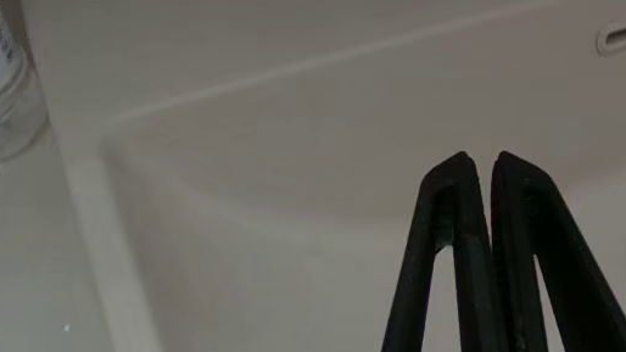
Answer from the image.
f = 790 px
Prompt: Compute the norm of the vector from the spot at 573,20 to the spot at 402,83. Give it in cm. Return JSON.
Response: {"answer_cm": 10.0}

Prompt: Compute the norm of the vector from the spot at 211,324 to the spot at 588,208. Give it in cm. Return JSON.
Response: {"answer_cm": 23.6}

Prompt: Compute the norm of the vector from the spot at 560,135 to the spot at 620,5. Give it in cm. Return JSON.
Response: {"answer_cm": 7.9}

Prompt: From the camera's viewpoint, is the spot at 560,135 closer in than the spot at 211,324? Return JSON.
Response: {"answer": false}

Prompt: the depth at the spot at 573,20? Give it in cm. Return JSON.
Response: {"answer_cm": 40.8}

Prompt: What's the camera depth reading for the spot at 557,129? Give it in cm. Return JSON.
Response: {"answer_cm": 43.8}

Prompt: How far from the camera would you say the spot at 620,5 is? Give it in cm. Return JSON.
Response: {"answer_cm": 41.1}

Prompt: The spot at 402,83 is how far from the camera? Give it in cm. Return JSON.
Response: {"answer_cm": 39.6}

